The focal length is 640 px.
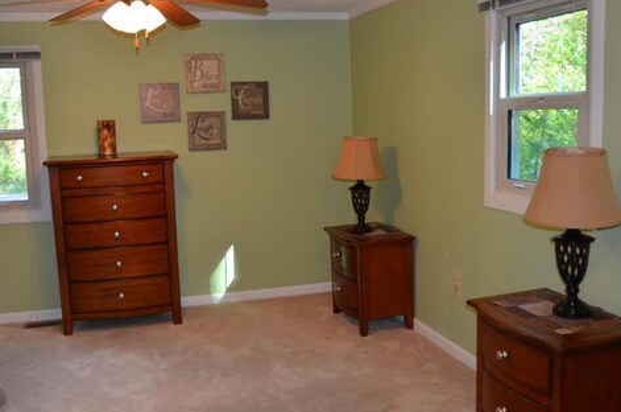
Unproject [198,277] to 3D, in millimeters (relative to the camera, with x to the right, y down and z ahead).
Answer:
(-884, 566, 5001)

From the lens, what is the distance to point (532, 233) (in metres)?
3.17

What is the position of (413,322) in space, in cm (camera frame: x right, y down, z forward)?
(69, 78, 435)

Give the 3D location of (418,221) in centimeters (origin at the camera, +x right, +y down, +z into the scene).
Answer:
(71, 10, 426)

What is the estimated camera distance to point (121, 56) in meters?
4.64

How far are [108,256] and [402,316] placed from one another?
206cm

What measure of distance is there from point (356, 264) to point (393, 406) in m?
1.17

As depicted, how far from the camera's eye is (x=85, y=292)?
432 centimetres

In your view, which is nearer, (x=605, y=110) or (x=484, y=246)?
(x=605, y=110)

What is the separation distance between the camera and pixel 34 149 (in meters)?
4.57

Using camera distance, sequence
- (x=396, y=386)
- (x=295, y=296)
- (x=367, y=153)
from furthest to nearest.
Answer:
(x=295, y=296) → (x=367, y=153) → (x=396, y=386)

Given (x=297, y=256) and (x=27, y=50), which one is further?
(x=297, y=256)

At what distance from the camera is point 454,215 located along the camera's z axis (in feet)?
12.6

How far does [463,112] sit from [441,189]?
519mm

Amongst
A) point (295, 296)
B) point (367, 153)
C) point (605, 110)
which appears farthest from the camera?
point (295, 296)

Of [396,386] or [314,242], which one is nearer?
[396,386]

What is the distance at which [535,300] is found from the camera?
2.87 metres

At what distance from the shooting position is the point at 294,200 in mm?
5154

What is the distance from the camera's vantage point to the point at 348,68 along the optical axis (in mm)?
5138

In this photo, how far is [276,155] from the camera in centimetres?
506

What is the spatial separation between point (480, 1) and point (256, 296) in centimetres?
284

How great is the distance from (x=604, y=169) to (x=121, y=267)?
10.2 feet

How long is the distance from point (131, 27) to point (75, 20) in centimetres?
202
